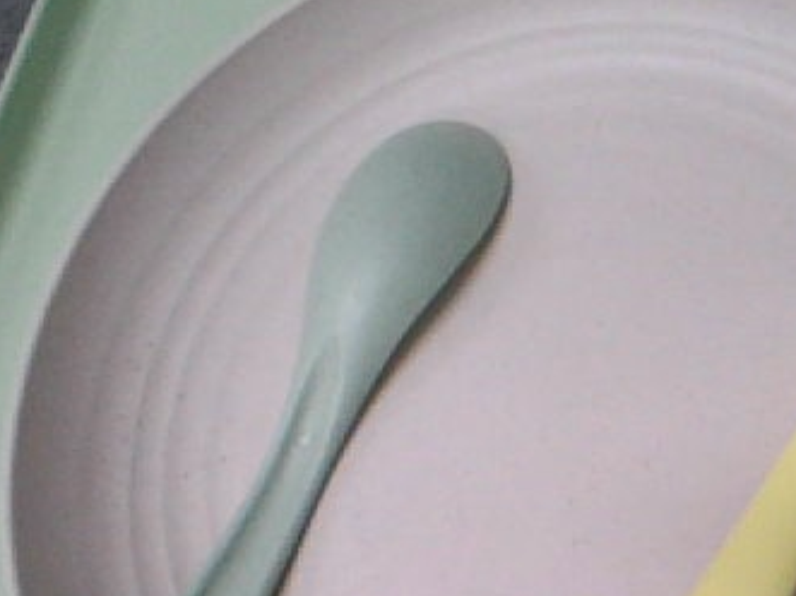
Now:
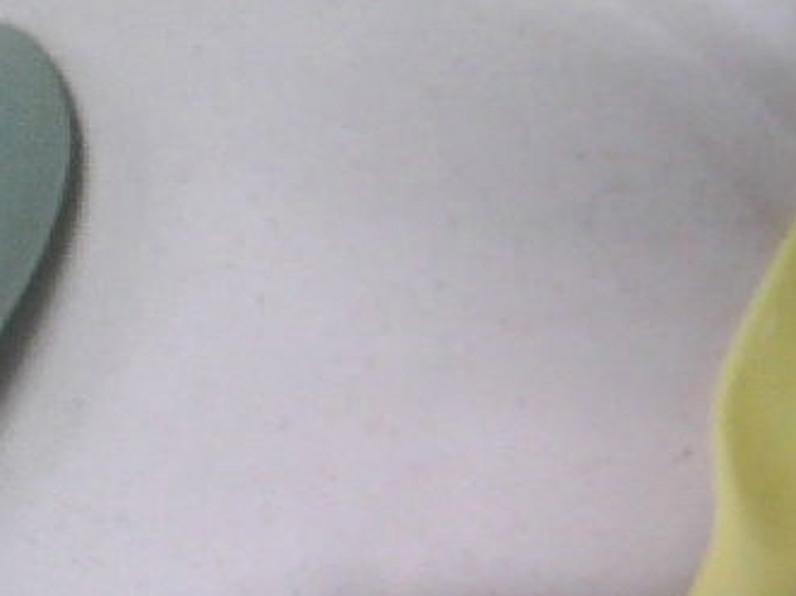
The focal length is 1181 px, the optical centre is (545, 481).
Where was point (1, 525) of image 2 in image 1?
[440, 363]
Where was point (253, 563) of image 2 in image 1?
[572, 392]
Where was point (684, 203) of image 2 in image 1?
out of view
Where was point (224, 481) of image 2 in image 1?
[562, 350]
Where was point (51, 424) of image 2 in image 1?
[474, 316]
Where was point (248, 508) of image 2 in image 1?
[573, 364]
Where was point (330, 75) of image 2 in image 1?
[644, 161]
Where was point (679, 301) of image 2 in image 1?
out of view
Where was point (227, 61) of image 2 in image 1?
[592, 152]
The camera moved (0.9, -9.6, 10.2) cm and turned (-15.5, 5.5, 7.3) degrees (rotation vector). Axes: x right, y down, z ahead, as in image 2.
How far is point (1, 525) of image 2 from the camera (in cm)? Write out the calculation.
Same point in image 1: (440, 363)
Lens distortion: small
Corrected for the turn = (440, 363) rotated by (15.5, -5.5, -7.3) degrees = (276, 43)
Parallax in y = 43 − 525 = -482 px
Pixels from centre = 43 − 481 = -438 px
Depth = (focal length × move down − pixels from centre × move ahead) ÷ parallax = (1181 × (-9.6) − (-438) × 10.2) ÷ (-482) = (-11337.6 − (-4467.6)) ÷ (-482) = -6870 ÷ (-482) = 14.3 cm
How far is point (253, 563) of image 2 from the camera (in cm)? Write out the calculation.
Same point in image 1: (572, 392)
Lens distortion: small
Corrected for the turn = (572, 392) rotated by (15.5, -5.5, -7.3) degrees = (423, 60)
Parallax in y = 60 − 563 = -503 px
Pixels from centre = 60 − 481 = -421 px
Depth = (focal length × move down − pixels from centre × move ahead) ÷ parallax = (1181 × (-9.6) − (-421) × 10.2) ÷ (-503) = (-11337.6 − (-4294.2)) ÷ (-503) = -7043.4 ÷ (-503) = 14.0 cm
